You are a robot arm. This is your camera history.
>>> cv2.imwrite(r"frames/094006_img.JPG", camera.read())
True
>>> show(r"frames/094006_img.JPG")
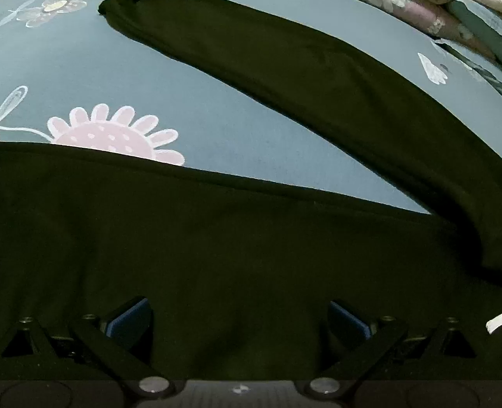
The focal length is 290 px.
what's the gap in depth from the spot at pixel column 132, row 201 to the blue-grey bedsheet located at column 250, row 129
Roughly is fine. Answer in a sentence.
I'd say 0.06 m.

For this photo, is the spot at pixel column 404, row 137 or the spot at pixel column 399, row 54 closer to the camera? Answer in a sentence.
The spot at pixel column 404, row 137 is closer to the camera.

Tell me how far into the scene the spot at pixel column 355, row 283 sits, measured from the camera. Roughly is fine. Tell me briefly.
Around 0.18 m.

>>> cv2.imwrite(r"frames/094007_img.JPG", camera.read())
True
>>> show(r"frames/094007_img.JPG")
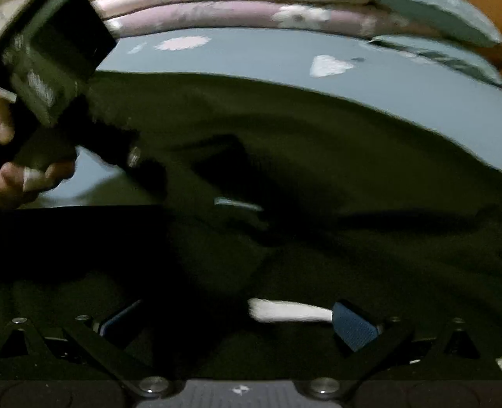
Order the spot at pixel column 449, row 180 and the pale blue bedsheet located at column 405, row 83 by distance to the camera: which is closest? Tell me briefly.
The spot at pixel column 449, row 180, I think.

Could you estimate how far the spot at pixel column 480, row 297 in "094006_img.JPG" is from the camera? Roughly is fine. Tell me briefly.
Around 0.19 m.

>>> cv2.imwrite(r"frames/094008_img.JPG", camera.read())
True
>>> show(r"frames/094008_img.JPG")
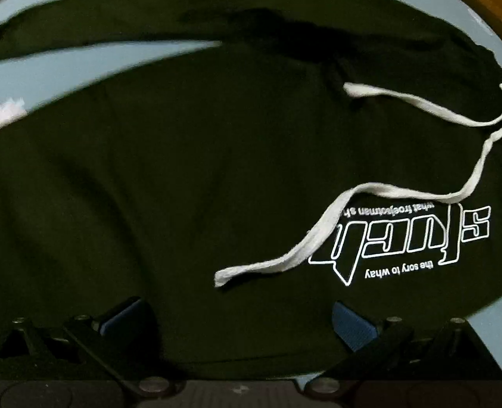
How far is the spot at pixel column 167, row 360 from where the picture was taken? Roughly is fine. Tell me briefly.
Depth: 0.14 m.

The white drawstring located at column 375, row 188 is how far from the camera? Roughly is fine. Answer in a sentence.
That's 0.17 m.

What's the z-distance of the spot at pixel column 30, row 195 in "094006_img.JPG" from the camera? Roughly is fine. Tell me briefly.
Estimated at 0.17 m.

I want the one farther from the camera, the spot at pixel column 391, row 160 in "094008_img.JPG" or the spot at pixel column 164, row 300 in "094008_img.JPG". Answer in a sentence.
The spot at pixel column 391, row 160 in "094008_img.JPG", it's more distant.

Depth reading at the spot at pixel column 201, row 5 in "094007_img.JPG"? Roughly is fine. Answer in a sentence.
The camera is 0.80 m from the spot at pixel column 201, row 5 in "094007_img.JPG".

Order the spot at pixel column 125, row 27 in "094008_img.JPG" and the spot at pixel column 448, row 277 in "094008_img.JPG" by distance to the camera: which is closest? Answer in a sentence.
It looks like the spot at pixel column 448, row 277 in "094008_img.JPG" is nearer.

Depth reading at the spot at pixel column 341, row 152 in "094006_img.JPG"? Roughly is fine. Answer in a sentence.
Its depth is about 0.25 m.

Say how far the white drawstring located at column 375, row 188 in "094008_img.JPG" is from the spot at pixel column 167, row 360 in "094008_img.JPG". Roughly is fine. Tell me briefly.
Straight line: 0.16 m.

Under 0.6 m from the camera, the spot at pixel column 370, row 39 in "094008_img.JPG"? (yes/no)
yes

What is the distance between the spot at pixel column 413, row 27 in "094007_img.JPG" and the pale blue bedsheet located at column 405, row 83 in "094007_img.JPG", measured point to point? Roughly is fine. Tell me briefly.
0.41 m

